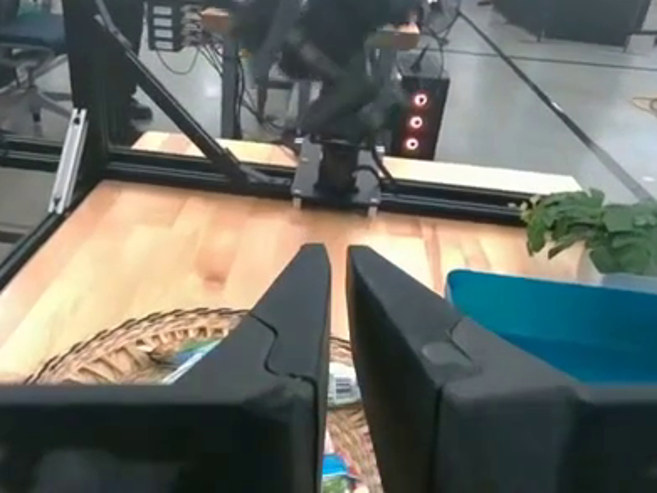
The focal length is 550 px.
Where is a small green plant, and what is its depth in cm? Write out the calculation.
Location: (642, 234)
Edges: (604, 273), (617, 204)
Span in the image = sqrt((617 - 604)^2 + (273 - 204)^2) = 70 px
Actual span ≈ 7.6 cm
Distance from the camera = focal length * actual span / span in the image = 550 * 7.6 / 70 = 59.7 cm
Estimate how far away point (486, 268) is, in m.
0.689
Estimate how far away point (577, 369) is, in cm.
54.3
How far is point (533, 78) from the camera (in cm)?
502.4
